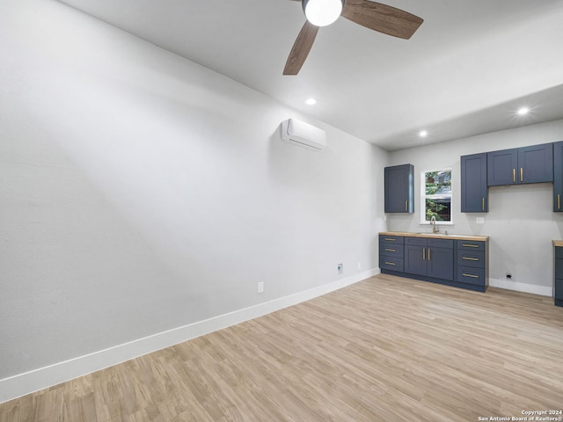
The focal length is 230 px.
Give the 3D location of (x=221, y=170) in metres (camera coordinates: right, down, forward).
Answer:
(-0.68, -0.46, 2.60)

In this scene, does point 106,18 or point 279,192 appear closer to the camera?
point 106,18

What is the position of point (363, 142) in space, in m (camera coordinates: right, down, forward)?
(1.69, -1.40, 4.78)

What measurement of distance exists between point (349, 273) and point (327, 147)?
233 cm

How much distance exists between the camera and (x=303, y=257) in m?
3.46

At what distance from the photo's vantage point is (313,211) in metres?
3.66

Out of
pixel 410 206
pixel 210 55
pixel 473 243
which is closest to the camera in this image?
pixel 210 55

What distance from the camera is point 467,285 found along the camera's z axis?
3.96m

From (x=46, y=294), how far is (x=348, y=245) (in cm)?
396

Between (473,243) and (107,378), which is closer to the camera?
(107,378)

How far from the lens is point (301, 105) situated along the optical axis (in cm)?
328

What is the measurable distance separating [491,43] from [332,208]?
2625 millimetres

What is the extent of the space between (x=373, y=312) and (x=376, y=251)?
7.41ft

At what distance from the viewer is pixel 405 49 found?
2.16 m

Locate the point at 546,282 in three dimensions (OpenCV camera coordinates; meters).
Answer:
(4.21, 1.14, 3.69)

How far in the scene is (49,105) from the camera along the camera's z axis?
1.71 metres

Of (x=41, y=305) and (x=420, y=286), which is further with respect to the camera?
(x=420, y=286)

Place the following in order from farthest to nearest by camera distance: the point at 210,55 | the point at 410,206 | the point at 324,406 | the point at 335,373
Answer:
the point at 410,206, the point at 210,55, the point at 335,373, the point at 324,406

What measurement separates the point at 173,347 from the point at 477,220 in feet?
17.4

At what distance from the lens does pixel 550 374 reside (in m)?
1.81

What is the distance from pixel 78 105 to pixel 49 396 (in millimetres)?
2106

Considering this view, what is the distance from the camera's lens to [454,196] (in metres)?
4.60

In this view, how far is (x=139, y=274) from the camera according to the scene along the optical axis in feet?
6.78
